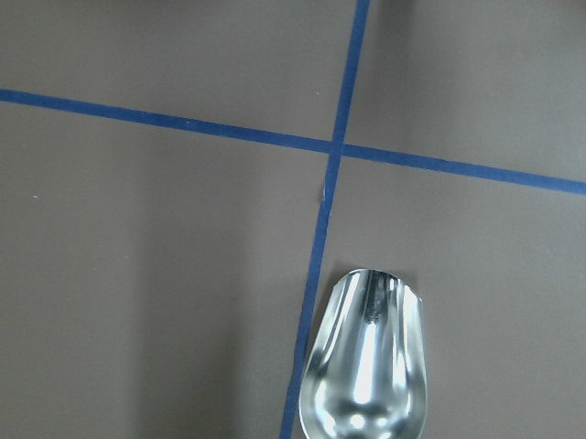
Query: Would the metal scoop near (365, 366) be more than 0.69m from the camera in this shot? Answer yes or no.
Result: No.
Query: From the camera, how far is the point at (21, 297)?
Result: 36.1cm.
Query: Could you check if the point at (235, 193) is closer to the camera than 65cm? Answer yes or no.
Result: Yes.
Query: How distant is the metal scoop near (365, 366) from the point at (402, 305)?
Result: 5.5cm.
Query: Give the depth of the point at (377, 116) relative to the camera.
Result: 34.2cm.
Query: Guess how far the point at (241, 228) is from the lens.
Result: 35.2cm.
